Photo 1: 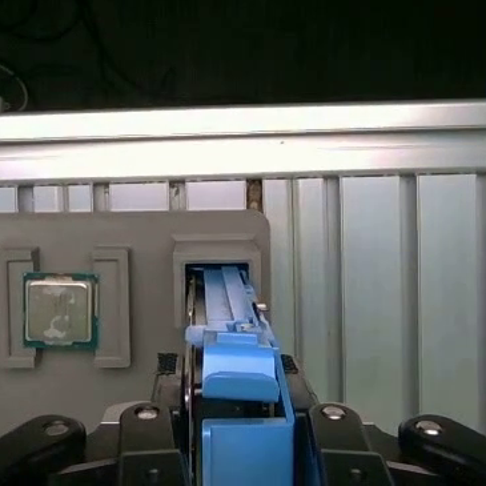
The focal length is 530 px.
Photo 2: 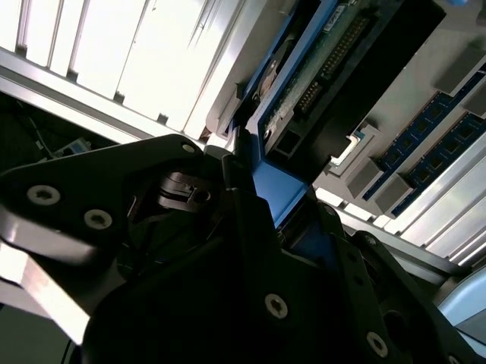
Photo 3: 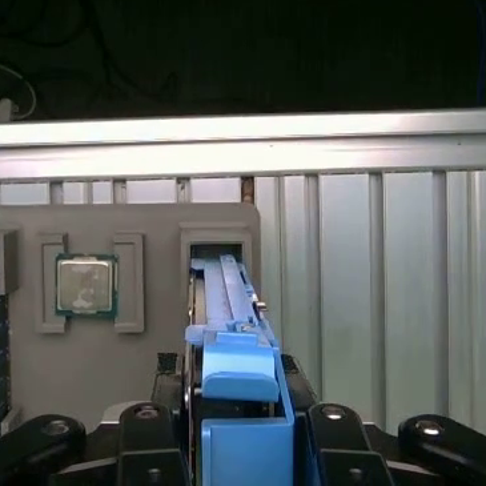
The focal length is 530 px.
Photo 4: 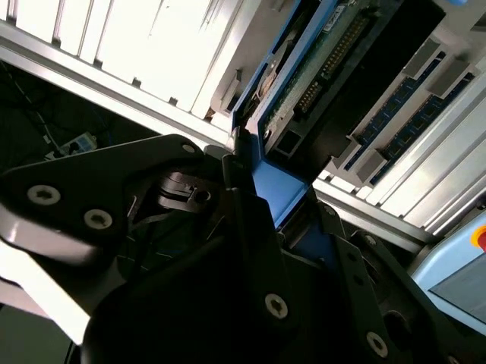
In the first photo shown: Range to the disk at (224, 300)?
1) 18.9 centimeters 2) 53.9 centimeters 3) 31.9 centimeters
1) 18.9 centimeters

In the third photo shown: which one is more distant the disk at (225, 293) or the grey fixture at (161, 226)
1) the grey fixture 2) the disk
1) the grey fixture

